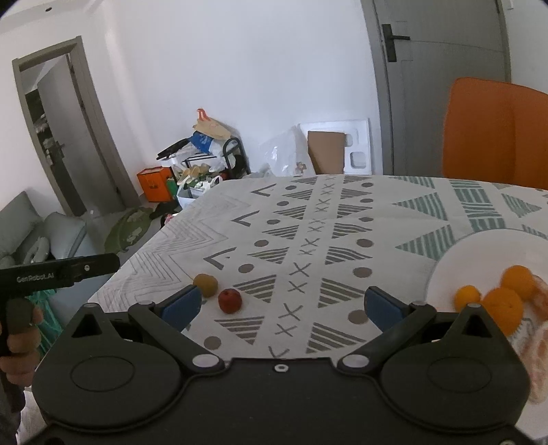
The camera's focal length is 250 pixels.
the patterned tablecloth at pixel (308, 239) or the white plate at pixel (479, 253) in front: The white plate.
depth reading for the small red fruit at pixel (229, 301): 0.241m.
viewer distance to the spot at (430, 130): 1.286m.
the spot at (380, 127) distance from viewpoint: 1.421m.
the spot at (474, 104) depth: 0.430m.
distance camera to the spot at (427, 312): 0.078m.
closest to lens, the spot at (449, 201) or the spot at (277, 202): The spot at (449, 201).
